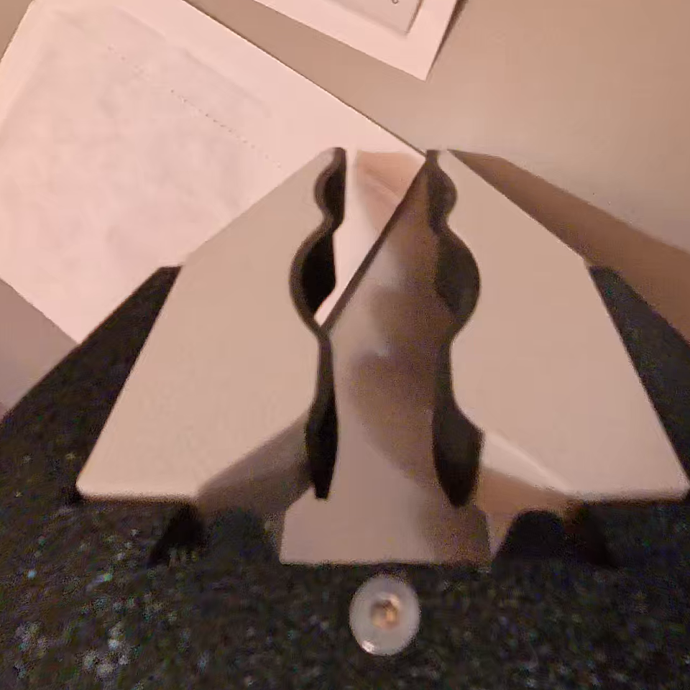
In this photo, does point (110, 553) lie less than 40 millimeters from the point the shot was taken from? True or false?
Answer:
false
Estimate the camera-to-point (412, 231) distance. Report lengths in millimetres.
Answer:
The depth is 153 millimeters.
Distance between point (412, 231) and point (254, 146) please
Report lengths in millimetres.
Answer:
I get 55 millimeters.
